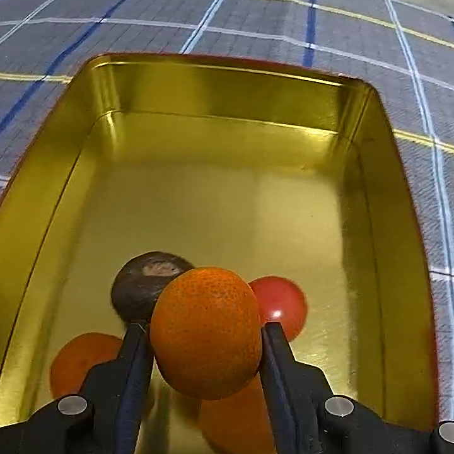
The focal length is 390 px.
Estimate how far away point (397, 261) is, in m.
0.16
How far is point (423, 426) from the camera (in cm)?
11.0
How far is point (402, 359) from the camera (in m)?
0.14
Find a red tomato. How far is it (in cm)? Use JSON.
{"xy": [280, 297], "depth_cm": 15.3}
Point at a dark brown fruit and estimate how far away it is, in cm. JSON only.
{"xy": [144, 277], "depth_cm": 15.9}
